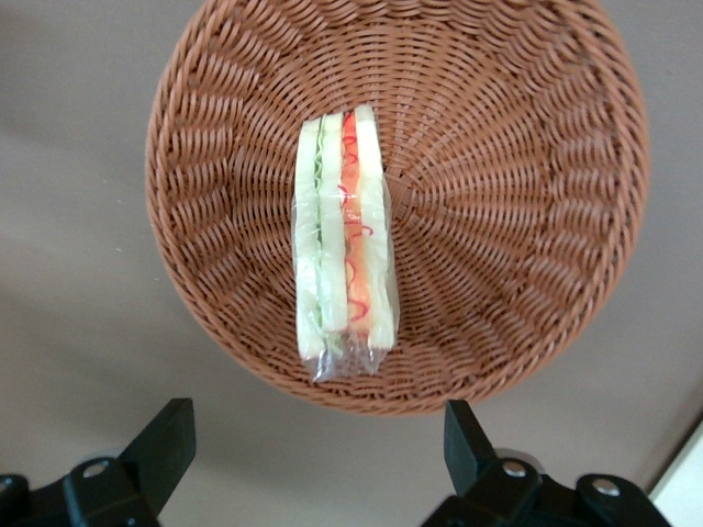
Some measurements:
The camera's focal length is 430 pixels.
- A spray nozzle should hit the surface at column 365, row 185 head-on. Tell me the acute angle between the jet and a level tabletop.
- Approx. 50°
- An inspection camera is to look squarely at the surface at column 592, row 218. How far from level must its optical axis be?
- Approx. 27°
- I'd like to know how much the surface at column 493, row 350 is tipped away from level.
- Approx. 62°
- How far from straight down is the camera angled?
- Approx. 18°
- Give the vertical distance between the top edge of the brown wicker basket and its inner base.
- Approx. 0.043 m
